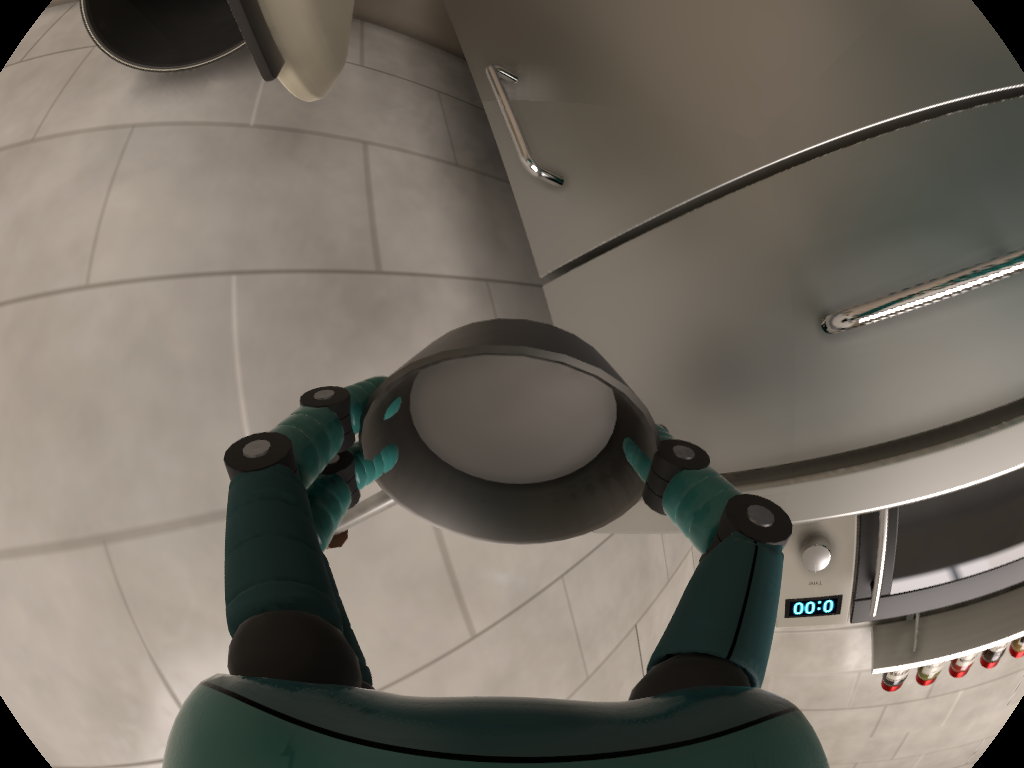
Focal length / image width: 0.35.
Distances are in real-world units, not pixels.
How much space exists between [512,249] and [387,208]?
20.1cm

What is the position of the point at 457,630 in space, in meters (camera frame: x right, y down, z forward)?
(-0.056, 0.253, 0.308)

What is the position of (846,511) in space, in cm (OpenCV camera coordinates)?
(18.2, 6.9, 12.7)

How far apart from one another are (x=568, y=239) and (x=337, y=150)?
12.36 inches

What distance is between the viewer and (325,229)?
1.024 feet

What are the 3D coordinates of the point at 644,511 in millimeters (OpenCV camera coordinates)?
(89, 86, 222)

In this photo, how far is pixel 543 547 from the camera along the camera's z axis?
41.5 cm

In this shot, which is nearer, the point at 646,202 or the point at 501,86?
the point at 646,202

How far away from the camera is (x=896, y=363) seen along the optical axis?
11.2cm

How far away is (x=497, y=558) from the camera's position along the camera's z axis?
1.202 ft

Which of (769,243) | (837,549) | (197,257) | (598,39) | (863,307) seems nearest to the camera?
(863,307)

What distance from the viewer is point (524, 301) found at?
49.7cm

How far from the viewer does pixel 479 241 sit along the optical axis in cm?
46.3

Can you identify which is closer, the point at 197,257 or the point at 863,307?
the point at 863,307

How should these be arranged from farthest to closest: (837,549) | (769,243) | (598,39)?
(837,549)
(598,39)
(769,243)

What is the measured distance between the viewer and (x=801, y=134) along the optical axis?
124 mm

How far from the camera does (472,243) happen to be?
453 mm

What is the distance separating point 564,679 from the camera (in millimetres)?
381

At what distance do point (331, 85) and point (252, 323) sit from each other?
19.9cm

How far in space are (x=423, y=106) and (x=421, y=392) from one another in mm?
566

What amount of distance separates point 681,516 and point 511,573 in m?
0.341

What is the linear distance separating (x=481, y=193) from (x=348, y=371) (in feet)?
1.143

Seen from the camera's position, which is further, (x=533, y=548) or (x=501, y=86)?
(x=533, y=548)
